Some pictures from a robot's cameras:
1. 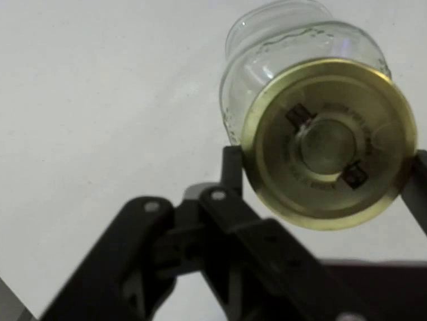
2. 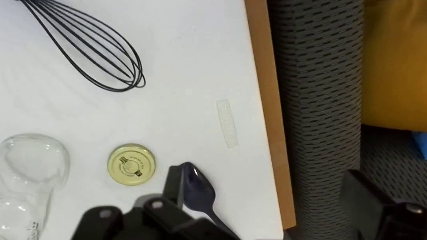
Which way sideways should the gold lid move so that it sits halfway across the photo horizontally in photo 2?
right

